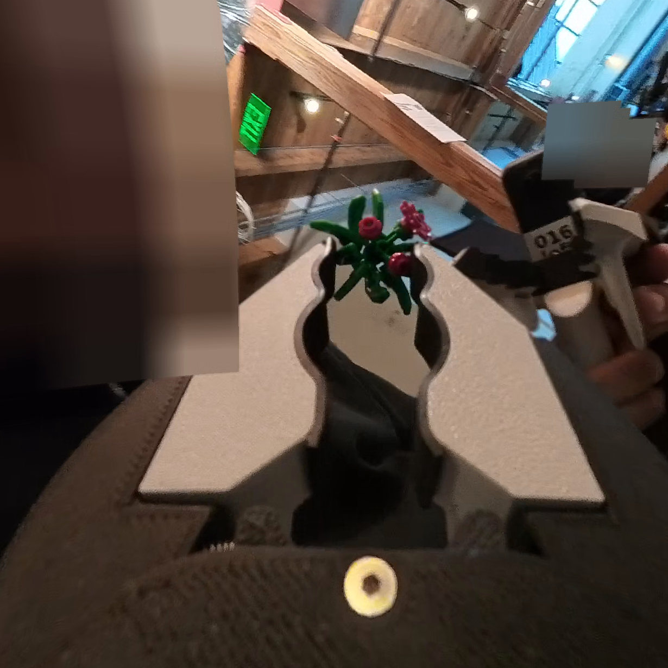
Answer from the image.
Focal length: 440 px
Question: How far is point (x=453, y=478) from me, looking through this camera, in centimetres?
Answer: I'd say 7.2 centimetres.

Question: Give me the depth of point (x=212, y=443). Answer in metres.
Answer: Close to 0.075 metres.

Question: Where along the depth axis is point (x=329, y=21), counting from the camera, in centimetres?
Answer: Roughly 227.0 centimetres.

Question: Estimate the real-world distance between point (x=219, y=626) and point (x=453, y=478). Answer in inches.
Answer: Roughly 1.5 inches.

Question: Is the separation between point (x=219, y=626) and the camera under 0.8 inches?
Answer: no

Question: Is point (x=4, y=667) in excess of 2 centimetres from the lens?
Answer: yes

